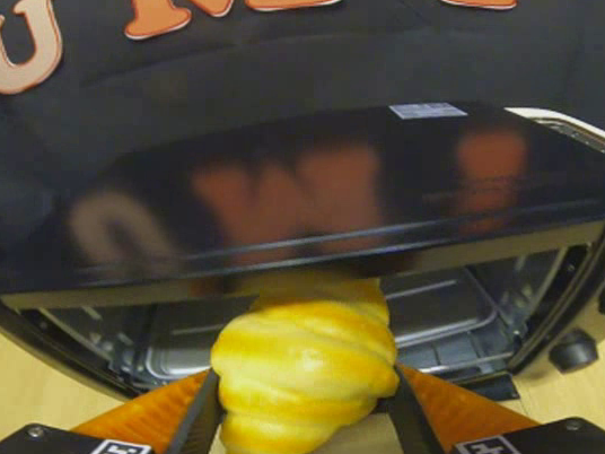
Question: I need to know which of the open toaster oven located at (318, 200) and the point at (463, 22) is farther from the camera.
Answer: The point at (463, 22)

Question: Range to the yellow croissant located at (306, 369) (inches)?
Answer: 5in

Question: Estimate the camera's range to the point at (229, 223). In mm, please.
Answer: 154mm

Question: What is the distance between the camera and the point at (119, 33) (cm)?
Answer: 54cm

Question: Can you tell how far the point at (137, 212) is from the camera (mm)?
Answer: 184mm

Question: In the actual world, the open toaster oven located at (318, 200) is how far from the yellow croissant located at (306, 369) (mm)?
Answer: 80mm

